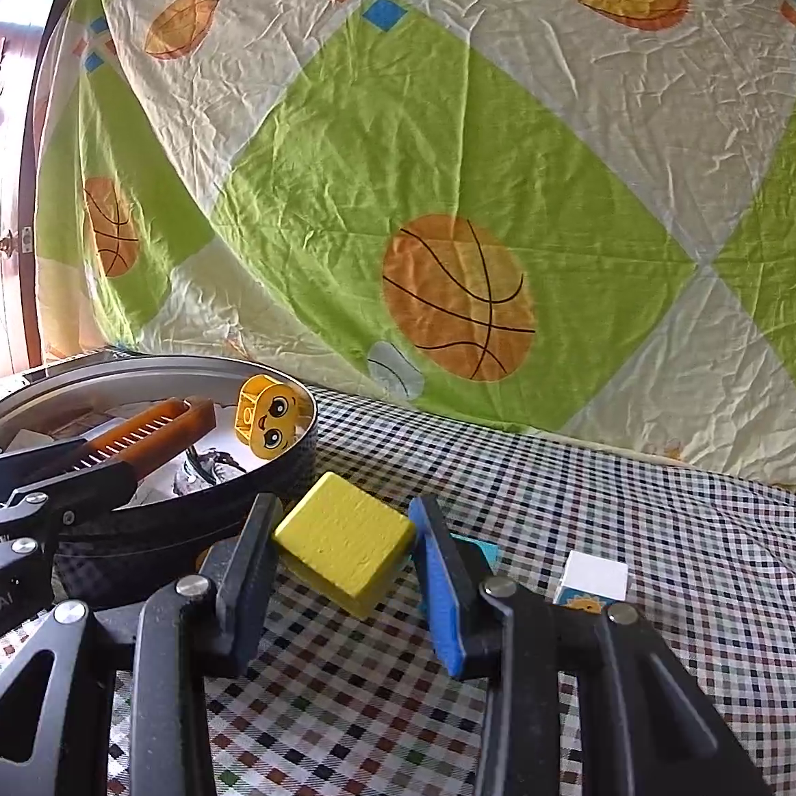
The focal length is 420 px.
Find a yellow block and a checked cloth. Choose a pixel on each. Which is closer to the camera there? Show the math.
Yellow block: pixel (343, 542), depth ~ 9.6 cm
Checked cloth: pixel (305, 736), depth ~ 13.2 cm
Comparison: 9.6 < 13.2
Closer: yellow block
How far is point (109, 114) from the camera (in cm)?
47.4
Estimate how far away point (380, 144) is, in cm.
35.3
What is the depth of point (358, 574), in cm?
9.1
